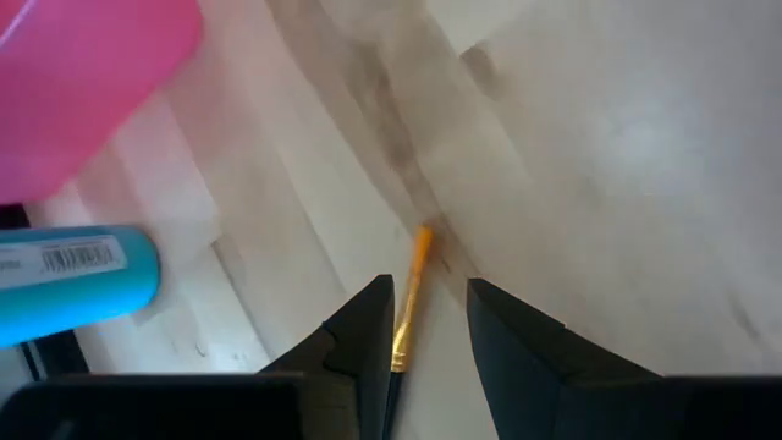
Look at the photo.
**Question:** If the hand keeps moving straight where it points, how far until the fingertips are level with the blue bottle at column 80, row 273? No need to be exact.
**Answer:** 6 cm

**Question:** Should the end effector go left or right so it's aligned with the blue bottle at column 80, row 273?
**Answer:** left

